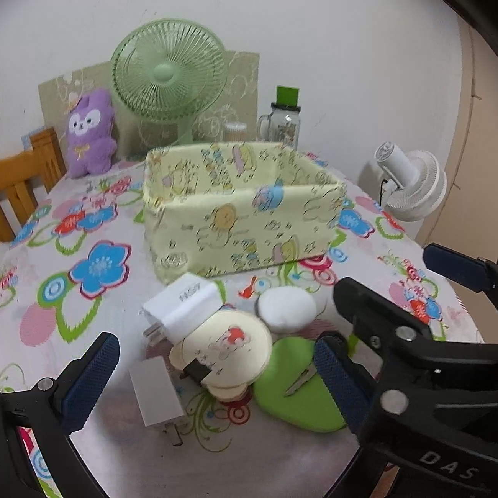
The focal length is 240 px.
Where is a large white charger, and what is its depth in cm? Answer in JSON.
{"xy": [182, 305], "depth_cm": 19.1}
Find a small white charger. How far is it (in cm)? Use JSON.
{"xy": [155, 395], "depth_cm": 13.1}
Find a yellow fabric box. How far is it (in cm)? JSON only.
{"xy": [239, 215], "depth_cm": 19.3}
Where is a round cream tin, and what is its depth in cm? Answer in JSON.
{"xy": [226, 345], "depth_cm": 18.1}
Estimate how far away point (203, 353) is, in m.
0.179
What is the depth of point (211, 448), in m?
0.133
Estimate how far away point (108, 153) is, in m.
0.472
